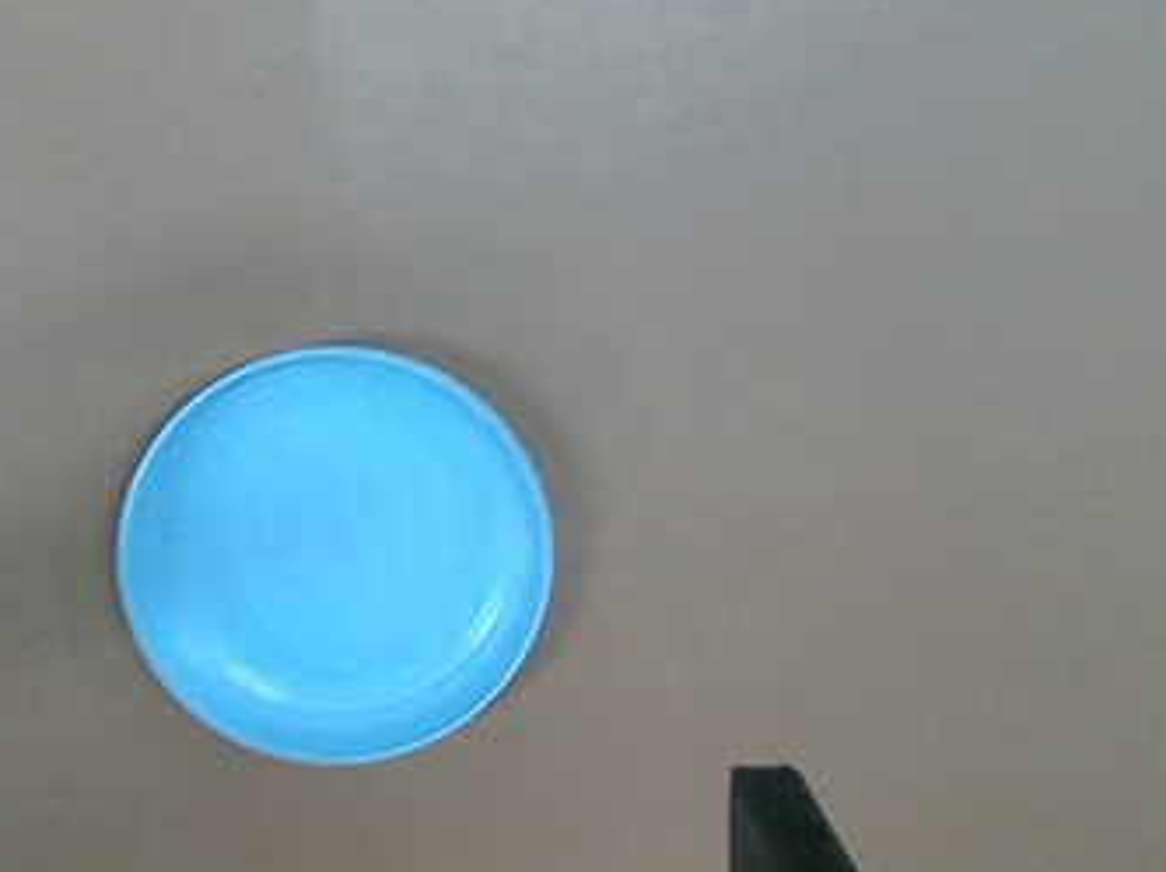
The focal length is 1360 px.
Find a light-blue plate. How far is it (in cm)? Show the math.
Pixel: (330, 530)
Endpoints: (120, 555), (551, 555)
Size in the image = 551 − 120 = 431 px
Physical size ≈ 19.9 cm
Depth = focal length × physical size / size in the image = 1360 × 19.9 / 431 = 62.8 cm
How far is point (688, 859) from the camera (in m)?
0.670
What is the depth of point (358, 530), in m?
0.635
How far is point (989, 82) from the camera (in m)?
0.612
